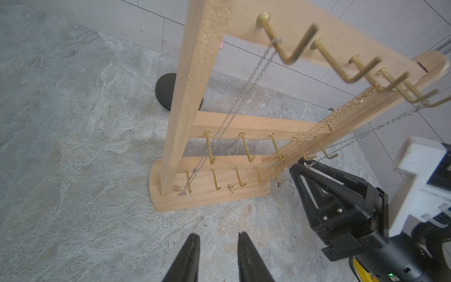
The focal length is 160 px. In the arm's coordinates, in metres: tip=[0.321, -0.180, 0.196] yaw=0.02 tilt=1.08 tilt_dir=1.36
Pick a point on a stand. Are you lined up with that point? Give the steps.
Stand: at (195, 73)
Spot straight below the gripper: (173, 248)
Gap right in the picture ≈ -0.033 m (measured in the arm's xy plane; from this camera angle, the point appears right of the landing spot)
Gap up in the picture ≈ 0.068 m
Picture right, in the arm's axes = (cos(yaw), sin(yaw)) = (cos(0.02), sin(0.02)) = (1.000, 0.020)
Picture up, in the arm's axes = (-sin(yaw), cos(yaw)) = (-0.020, 1.000)
Move = gap right × picture right + gap up × picture up = -0.033 × (1.000, 0.020) + 0.068 × (-0.020, 1.000) = (-0.034, 0.067) m
Goal = tip + move = (0.321, -0.180) + (-0.034, 0.067) = (0.287, -0.113) m
Length of the move = √((-0.034)² + 0.067²) = 0.075 m
Lined up (within 0.02 m)? 0.075 ≥ 0.02, so no
